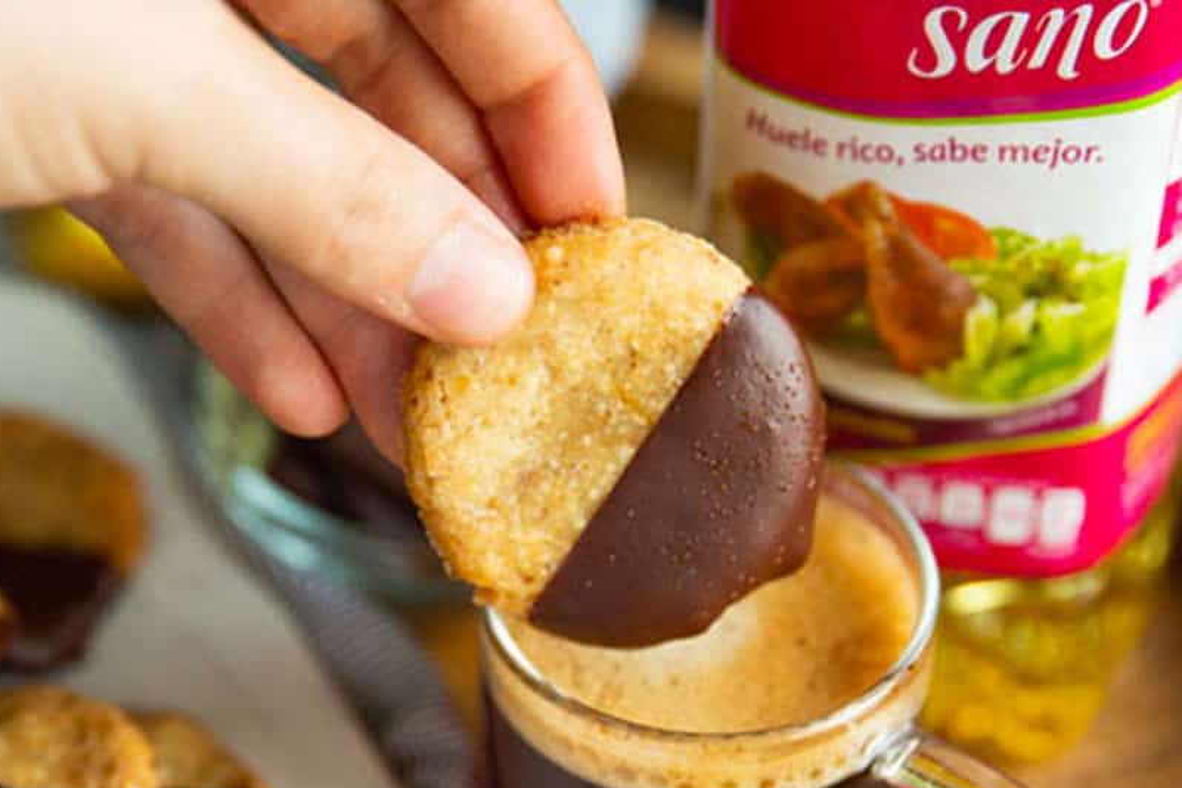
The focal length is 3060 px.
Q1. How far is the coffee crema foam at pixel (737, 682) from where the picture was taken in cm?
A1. 42.8

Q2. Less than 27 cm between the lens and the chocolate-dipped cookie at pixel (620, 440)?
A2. no

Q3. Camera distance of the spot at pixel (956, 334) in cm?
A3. 44.0

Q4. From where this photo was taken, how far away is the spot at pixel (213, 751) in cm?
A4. 46.6

